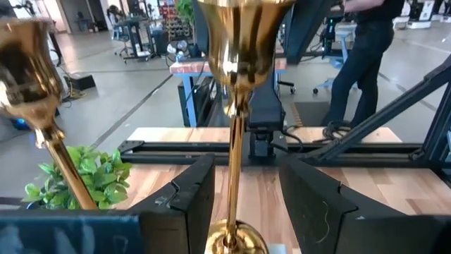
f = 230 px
Operator: Moving straight at a fixed speed, which of the shiny brass candlestick seen at (30, 82) or the small green plant seen at (103, 172) would take the camera fewer seconds to touch?
(1) the shiny brass candlestick (2) the small green plant
Robot: (1)
Operator: If the picture stays fixed, which way must the frame move to put the shiny brass candlestick seen at (30, 82) in the centre, right or left?
(1) left (2) right
Robot: (1)
Operator: Which direction, right or left, in the camera's frame, would you tell someone to slide the gripper so it sits level with the shiny brass candlestick seen at (30, 82) side to side?
(1) right (2) left
Robot: (2)
